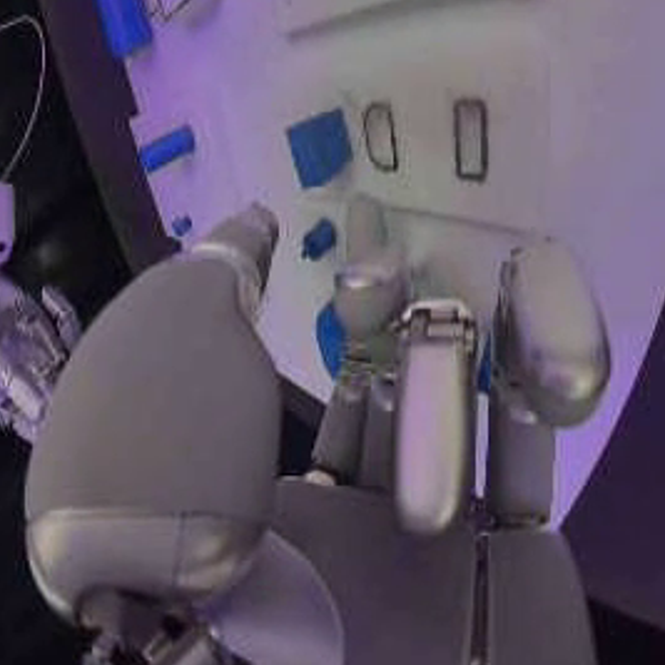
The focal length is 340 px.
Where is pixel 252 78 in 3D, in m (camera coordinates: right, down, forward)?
(-0.041, -0.109, 0.157)

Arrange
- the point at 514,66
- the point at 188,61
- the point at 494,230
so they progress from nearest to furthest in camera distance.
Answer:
the point at 514,66
the point at 494,230
the point at 188,61

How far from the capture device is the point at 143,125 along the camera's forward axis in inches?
9.71

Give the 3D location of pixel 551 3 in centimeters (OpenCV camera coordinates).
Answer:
(7.0, -7.7, 7.1)

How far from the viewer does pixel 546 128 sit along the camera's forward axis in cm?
9.1

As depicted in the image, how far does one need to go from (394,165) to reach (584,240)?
78mm

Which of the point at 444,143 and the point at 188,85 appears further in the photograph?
the point at 188,85

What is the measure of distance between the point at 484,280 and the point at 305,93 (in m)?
0.11

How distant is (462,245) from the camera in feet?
0.45

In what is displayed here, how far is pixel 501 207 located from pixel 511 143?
0.065 ft

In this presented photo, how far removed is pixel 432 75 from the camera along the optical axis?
0.10 m

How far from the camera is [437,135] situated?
0.371 ft

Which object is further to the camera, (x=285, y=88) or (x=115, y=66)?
(x=115, y=66)

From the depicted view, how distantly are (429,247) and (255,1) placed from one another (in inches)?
5.11

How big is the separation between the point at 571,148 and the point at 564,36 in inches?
1.16

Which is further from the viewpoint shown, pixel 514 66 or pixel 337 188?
pixel 337 188

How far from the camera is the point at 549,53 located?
0.08 m

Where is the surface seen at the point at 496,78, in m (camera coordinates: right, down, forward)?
(0.056, -0.065, 0.091)

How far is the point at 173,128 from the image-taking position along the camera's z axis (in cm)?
22.2

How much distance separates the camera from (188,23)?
0.536 feet

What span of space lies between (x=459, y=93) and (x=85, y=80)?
46.2 cm

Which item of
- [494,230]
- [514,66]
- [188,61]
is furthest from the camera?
[188,61]

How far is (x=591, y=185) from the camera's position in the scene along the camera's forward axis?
0.09 metres
